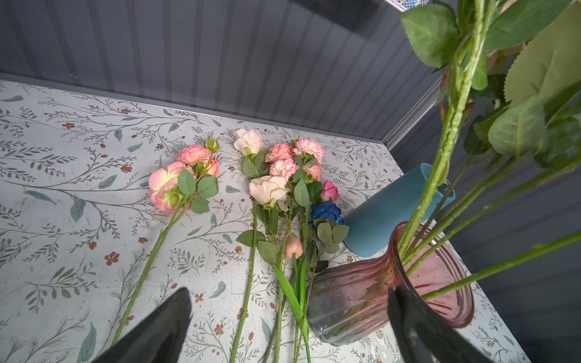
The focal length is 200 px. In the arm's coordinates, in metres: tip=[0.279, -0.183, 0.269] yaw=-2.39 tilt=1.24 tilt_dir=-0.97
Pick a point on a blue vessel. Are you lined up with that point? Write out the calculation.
Blue vessel: pixel (387, 214)
Where the gripper would land if it went straight down: (215, 351)
Error right in the image: about 0.239 m
Error up in the image: about 0.178 m
Image right, in the arm's axes = (cos(yaw), sin(yaw)) = (cos(-2.39), sin(-2.39)) = (-0.731, -0.683)
Image up, in the arm's axes = (-sin(yaw), cos(yaw)) = (0.683, -0.731)
Move = error right * image right + error up * image up = 0.239 * (-0.731, -0.683) + 0.178 * (0.683, -0.731) = (-0.053, -0.293) m
Goal = tip + move = (0.279, -0.183) + (-0.053, -0.293) = (0.226, -0.476) m
Length of the move = sqrt((-0.053)^2 + (-0.293)^2) = 0.298 m
Lined up (within 0.02 m)? 0.298 >= 0.02, so no
